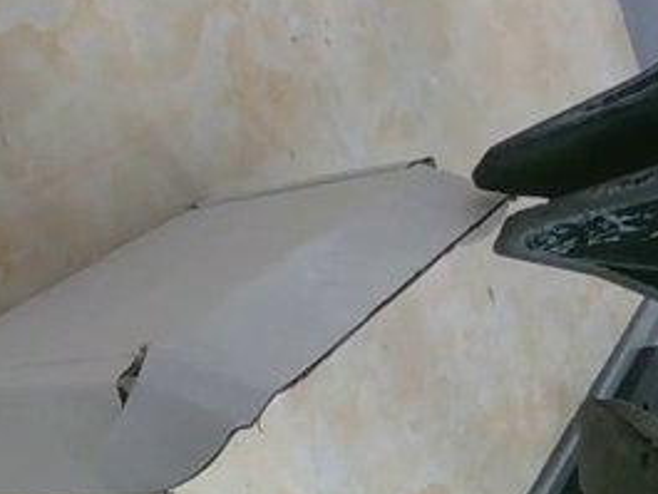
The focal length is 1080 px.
Taking depth into account, the point at (214,428) and the point at (182,363) are 13 mm apart.
The image puts the point at (182,363) at a depth of 189 mm.
Comparing the point at (93,430) with the point at (85,160), the nearer to the camera is the point at (93,430).
For the point at (214,428) versus the point at (646,222), closer to the camera is the point at (214,428).
The estimated depth of the point at (492,50) from the camera is 519 mm.
